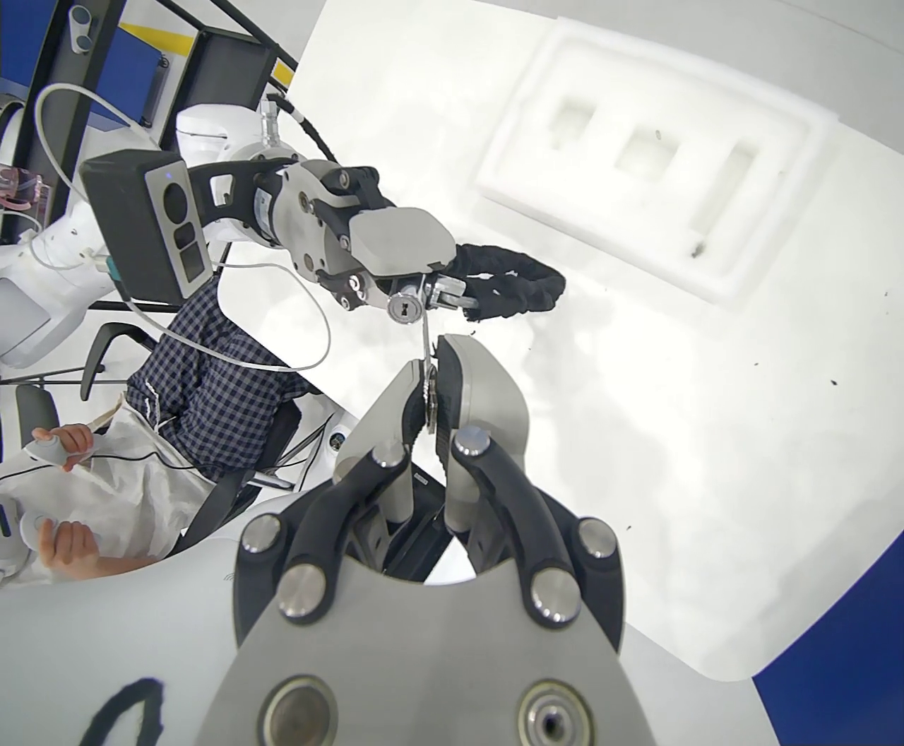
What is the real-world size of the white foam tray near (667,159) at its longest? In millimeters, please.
~324mm
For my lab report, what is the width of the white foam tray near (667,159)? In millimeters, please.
~218mm
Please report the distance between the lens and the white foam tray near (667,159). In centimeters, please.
~34.3cm
